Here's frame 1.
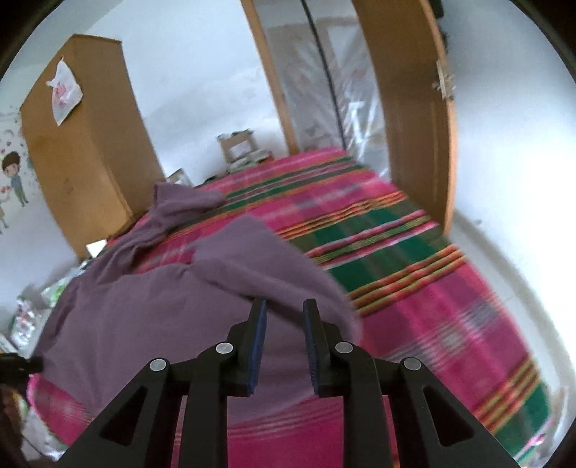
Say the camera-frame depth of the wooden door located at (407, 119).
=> 1.064 metres.
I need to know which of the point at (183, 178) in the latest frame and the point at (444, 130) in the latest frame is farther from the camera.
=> The point at (183, 178) in the latest frame.
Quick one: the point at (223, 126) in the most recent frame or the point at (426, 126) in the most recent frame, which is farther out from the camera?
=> The point at (223, 126) in the most recent frame.
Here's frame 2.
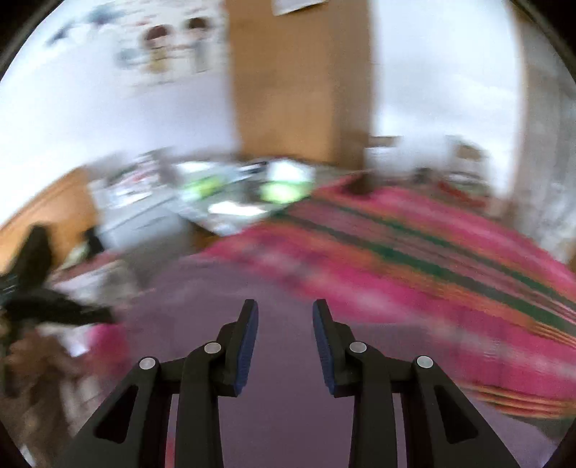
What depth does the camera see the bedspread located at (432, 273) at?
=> 0.245 metres.
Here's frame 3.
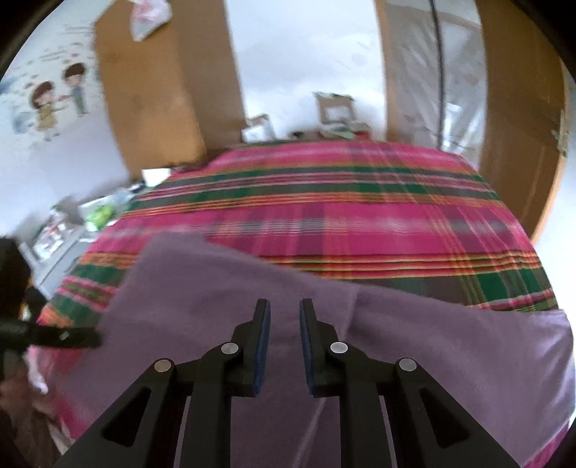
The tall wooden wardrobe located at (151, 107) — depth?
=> 0.904 metres.
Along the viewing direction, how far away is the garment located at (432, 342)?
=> 0.117 metres.
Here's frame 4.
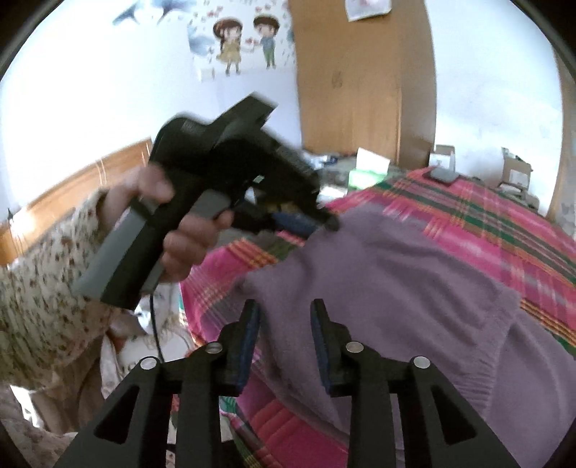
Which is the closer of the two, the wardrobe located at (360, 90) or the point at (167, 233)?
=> The point at (167, 233).
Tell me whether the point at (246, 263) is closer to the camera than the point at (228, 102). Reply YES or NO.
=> YES.
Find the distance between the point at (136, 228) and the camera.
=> 0.109 metres.
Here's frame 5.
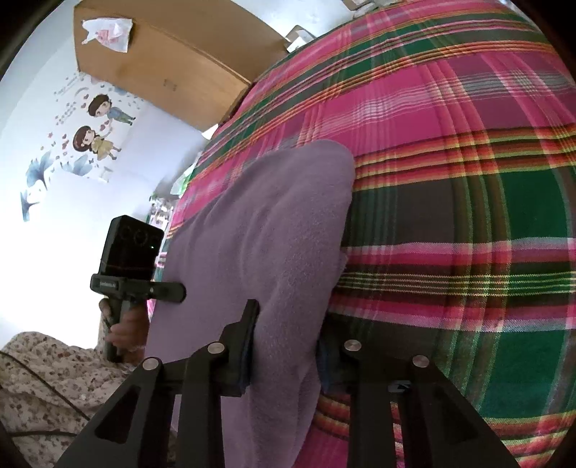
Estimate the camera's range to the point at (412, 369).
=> 0.060 metres.
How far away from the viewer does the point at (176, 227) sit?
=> 0.465 metres.
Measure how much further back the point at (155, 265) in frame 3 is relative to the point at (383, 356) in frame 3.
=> 0.074 metres.
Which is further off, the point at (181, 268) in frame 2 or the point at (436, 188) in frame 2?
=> The point at (436, 188) in frame 2.
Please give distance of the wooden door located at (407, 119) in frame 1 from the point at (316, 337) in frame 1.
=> 1.481 metres.
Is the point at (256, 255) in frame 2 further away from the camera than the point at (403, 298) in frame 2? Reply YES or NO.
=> YES.
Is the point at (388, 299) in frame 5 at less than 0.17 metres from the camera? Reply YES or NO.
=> YES.
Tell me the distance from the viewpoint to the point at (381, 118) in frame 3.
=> 1.126 metres.
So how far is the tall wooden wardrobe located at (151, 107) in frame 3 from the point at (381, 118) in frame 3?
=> 1.382 metres.
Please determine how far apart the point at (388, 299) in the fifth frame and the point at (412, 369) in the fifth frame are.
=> 0.040 metres.
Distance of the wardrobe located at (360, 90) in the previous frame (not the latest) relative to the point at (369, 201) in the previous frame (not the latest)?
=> 1.008 metres.
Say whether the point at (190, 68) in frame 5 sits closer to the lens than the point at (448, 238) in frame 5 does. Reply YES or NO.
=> NO.
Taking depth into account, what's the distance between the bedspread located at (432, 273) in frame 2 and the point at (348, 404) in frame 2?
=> 0.202 metres.
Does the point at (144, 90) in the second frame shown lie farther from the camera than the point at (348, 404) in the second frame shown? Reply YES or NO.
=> YES.
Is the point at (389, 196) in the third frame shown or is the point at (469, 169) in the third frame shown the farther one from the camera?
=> The point at (469, 169) in the third frame shown.
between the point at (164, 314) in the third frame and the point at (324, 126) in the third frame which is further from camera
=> The point at (324, 126) in the third frame.
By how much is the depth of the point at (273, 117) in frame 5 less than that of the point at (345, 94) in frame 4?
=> 0.759 metres.
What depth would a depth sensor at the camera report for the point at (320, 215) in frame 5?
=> 0.101 metres.
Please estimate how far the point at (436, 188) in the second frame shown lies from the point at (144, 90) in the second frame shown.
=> 1.438 metres.
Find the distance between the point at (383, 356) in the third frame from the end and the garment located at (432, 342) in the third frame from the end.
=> 0.039 metres.
